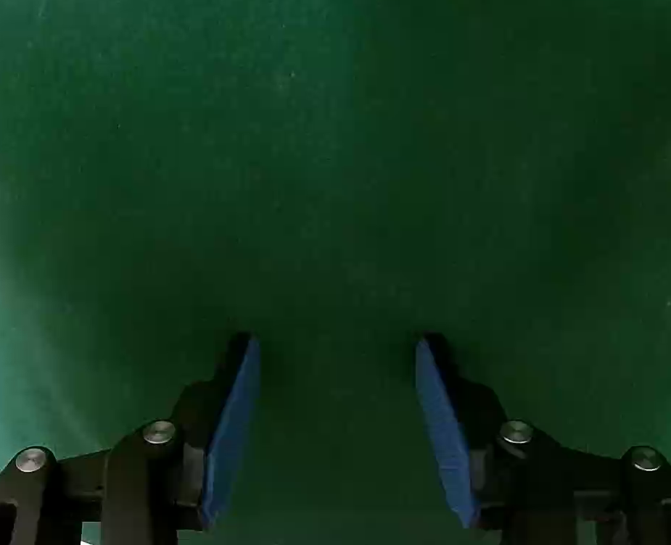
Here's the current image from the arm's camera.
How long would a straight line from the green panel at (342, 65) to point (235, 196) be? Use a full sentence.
The Euclidean distance from the green panel at (342, 65) to point (235, 196) measures 1.6 in.
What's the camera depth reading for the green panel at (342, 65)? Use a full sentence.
The distance between the camera and the green panel at (342, 65) comes out to 3.8 in.
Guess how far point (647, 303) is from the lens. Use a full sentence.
Point (647, 303) appears at a camera distance of 4.0 in.
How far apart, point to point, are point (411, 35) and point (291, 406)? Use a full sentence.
The straight-line distance between point (411, 35) and point (291, 406) is 4.1 in.
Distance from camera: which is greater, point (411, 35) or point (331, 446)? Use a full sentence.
Measured from the camera, the farther of point (411, 35) and point (331, 446) is point (331, 446).
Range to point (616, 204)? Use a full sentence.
The depth of point (616, 204) is 3.8 in.
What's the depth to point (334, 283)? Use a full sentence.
From the viewpoint of this photo, point (334, 283) is 4.5 in away.
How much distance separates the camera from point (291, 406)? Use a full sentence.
In this image, the depth of point (291, 406) is roughly 5.0 in.
